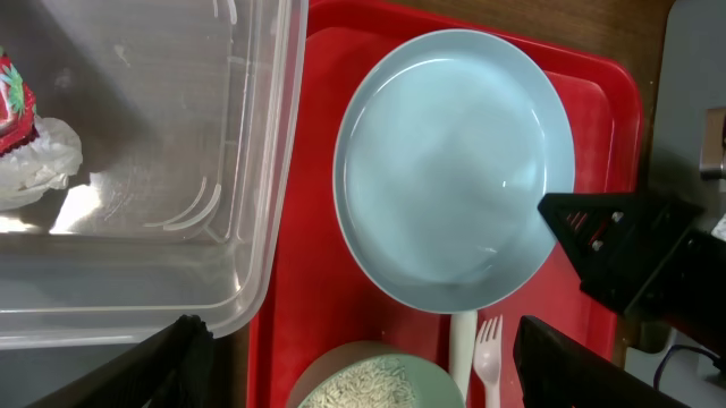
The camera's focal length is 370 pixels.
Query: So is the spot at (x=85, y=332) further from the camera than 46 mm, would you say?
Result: Yep
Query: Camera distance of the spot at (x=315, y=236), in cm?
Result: 23.2 cm
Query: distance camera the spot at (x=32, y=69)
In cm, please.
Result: 17.8 cm
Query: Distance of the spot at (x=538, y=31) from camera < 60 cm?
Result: Yep
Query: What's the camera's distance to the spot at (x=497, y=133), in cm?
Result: 26.0 cm
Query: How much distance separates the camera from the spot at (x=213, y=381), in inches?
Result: 8.7 in
